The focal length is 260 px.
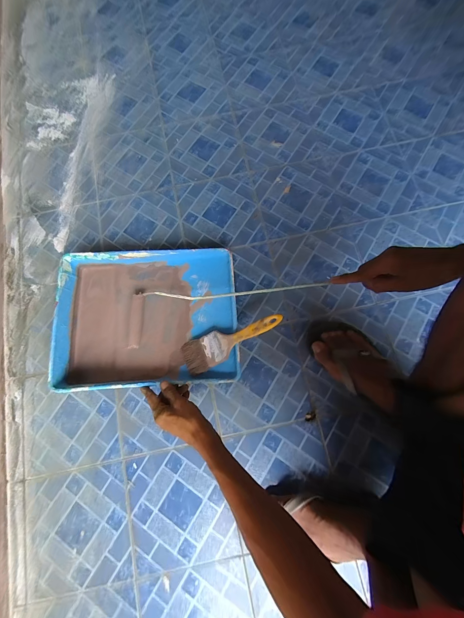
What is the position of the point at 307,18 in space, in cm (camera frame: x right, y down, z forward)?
(23.4, -91.0, 76.1)

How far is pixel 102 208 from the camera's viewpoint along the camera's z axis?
24.20 inches

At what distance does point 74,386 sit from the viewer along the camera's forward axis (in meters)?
0.471

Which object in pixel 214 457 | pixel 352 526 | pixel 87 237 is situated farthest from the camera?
pixel 87 237

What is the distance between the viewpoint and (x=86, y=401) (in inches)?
21.11

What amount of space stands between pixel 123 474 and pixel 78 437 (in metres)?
0.120

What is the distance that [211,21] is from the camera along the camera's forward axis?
761 mm

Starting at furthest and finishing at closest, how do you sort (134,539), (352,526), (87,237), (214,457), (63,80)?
(63,80) > (87,237) > (134,539) > (352,526) > (214,457)

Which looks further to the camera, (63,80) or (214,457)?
(63,80)

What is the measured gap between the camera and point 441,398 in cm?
37.1

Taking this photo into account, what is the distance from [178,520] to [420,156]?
103.2cm

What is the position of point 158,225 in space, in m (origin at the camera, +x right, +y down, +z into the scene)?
(-0.185, -0.209, 0.611)

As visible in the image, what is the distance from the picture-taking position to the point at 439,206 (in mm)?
670

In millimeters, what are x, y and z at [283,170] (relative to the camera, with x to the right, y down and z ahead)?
(130, -362, 654)

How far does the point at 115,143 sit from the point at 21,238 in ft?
1.153

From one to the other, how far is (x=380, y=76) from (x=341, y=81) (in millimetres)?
128

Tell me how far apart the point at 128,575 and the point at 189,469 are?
0.208 m

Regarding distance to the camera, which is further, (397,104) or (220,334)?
(397,104)

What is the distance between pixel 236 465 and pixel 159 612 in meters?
0.366

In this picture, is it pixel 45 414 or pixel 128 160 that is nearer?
pixel 45 414

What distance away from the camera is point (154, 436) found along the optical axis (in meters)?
0.532

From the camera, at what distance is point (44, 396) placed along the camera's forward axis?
537 millimetres

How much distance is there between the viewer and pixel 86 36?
715 millimetres
